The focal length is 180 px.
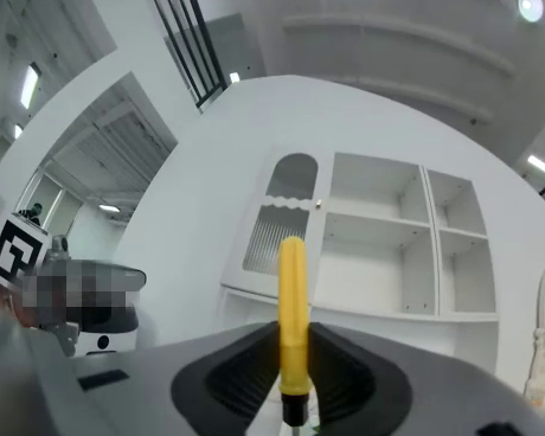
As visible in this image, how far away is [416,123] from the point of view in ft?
3.777

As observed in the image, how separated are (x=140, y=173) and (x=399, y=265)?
3.598 m

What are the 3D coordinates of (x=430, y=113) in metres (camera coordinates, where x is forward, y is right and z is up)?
(3.229, 3.934, 2.859)

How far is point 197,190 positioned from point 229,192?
0.834 feet

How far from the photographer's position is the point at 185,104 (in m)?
1.590

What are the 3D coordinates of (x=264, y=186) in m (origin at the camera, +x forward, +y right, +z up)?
(0.702, -0.031, 0.123)

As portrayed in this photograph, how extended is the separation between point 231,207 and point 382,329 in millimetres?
969

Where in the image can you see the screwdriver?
(292,315)

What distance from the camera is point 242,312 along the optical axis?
2.163 feet

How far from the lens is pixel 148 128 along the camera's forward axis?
1.531 meters

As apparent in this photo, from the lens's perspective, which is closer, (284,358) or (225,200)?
(284,358)

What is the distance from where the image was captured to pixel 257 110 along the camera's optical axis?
1576mm

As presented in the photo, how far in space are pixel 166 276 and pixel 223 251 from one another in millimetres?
370

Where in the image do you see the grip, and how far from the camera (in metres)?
(292, 391), 0.083 metres

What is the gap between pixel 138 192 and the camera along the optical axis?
339.7 cm

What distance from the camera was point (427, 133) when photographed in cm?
107.7

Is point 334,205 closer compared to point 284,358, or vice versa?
point 284,358

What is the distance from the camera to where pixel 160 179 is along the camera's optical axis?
135.9 cm

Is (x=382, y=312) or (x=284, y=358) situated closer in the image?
(x=284, y=358)
